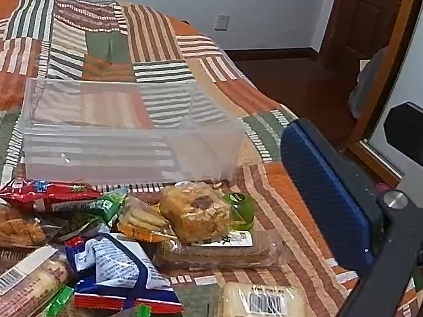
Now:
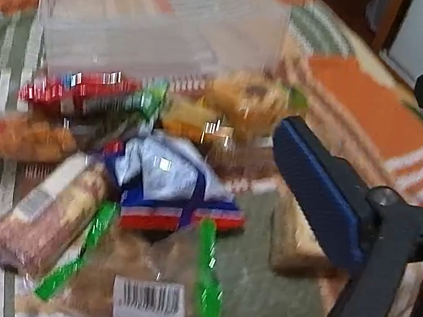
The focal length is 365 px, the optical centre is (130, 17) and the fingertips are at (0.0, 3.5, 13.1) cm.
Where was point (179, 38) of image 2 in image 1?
[147, 146]
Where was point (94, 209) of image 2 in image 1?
[56, 290]
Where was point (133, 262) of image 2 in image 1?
out of view
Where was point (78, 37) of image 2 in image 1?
[55, 142]
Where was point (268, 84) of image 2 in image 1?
[215, 196]
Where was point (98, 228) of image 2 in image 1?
[57, 305]
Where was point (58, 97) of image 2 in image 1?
[31, 198]
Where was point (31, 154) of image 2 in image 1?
[6, 241]
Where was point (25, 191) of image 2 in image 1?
out of view
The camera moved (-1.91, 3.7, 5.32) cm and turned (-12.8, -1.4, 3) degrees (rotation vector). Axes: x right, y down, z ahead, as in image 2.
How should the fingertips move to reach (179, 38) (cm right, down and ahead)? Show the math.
Match in image 1: (147, 146)
Lens distortion: too large to triangulate
Depth: about 34.9 cm
Right of the camera = (x - centre x) * depth / focal length = (179 - 130) * 34.9 / 365 = 4.7 cm
Down from the camera = (y - centre y) * depth / focal length = (38 - 17) * 34.9 / 365 = 2.0 cm
From the fingertips = (right, down, depth) - fingertips = (4.7, 2.0, 34.9) - (0.0, 3.5, 13.1) = (4.7, -1.5, 21.8) cm
Would the fingertips close on that exact spot? no
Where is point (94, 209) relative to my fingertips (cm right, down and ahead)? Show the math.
Match in image 1: (56, 290)
Lens distortion: too large to triangulate
Depth: about 22.4 cm
Right of the camera: about -2.4 cm
Down from the camera: about 13.1 cm
From the fingertips = (right, down, depth) - fingertips = (-2.4, 13.1, 22.4) - (0.0, 3.5, 13.1) = (-2.4, 9.6, 9.3) cm
Would the fingertips close on that exact spot? no
